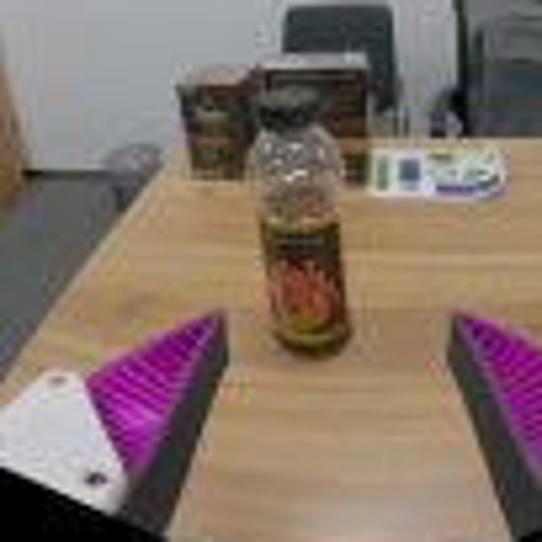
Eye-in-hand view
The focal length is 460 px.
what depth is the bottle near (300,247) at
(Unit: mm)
Approx. 342 mm.
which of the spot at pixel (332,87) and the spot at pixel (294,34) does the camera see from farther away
The spot at pixel (294,34).
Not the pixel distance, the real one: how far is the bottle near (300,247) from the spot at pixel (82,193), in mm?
Approx. 2194 mm.
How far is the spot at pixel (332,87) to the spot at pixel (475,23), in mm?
Approx. 976 mm.
